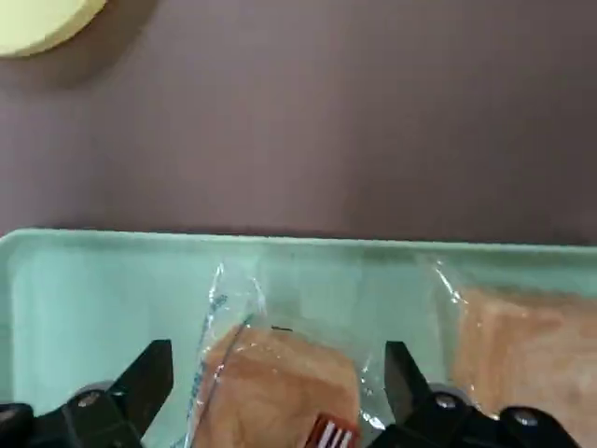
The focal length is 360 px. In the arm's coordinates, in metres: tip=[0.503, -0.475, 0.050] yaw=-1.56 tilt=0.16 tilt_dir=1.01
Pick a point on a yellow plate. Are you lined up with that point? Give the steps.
Yellow plate: at (34, 25)
Going straight down, the gripper lands at: (298, 314)
Error right in the picture ≈ -0.159 m
Error up in the picture ≈ 0.171 m
Picture right, in the arm's axes = (cos(yaw), sin(yaw)) = (cos(-1.56), sin(-1.56)) = (0.011, -1.000)
Picture up, in the arm's axes = (-sin(yaw), cos(yaw)) = (1.000, 0.011)
Move = error right * picture right + error up * picture up = -0.159 * (0.011, -1.000) + 0.171 * (1.000, 0.011) = (0.169, 0.161) m
Target = tip + move = (0.503, -0.475) + (0.169, 0.161) = (0.672, -0.314) m
Distance to move = sqrt(0.169^2 + 0.161^2) = 0.233 m
Lined up (within 0.02 m)? 0.233 >= 0.02, so no
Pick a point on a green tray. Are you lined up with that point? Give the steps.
Green tray: at (88, 296)
Going straight down, the gripper lands at: (298, 314)
Error right in the picture ≈ -0.133 m
Error up in the picture ≈ 0.006 m
Picture right, in the arm's axes = (cos(yaw), sin(yaw)) = (cos(-1.56), sin(-1.56)) = (0.011, -1.000)
Picture up, in the arm's axes = (-sin(yaw), cos(yaw)) = (1.000, 0.011)
Move = error right * picture right + error up * picture up = -0.133 * (0.011, -1.000) + 0.006 * (1.000, 0.011) = (0.005, 0.133) m
Target = tip + move = (0.503, -0.475) + (0.005, 0.133) = (0.508, -0.342) m
Distance to move = sqrt(0.005^2 + 0.133^2) = 0.133 m
Lined up (within 0.02 m)? 0.133 >= 0.02, so no
